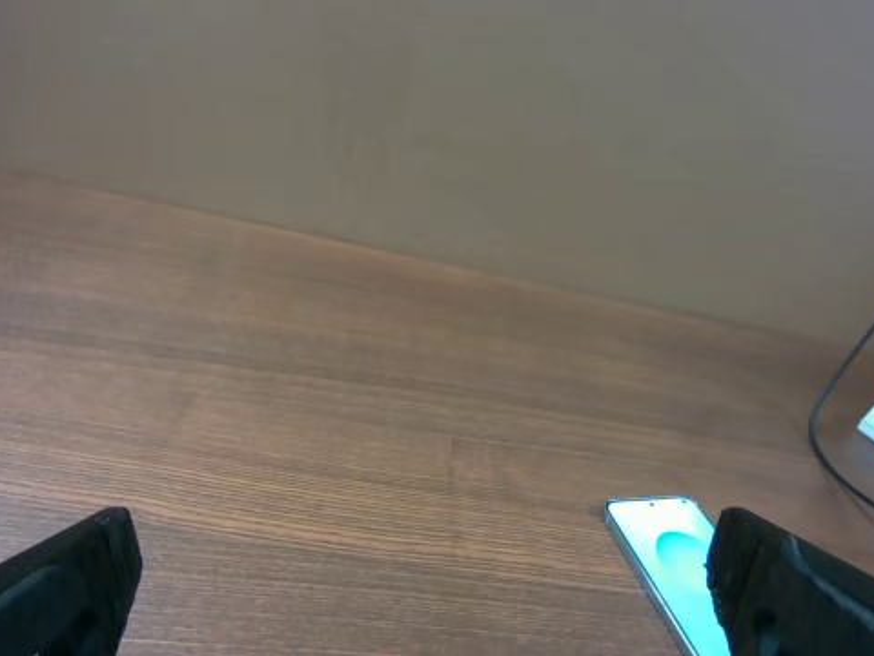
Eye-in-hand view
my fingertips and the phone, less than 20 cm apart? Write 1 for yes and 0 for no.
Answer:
0
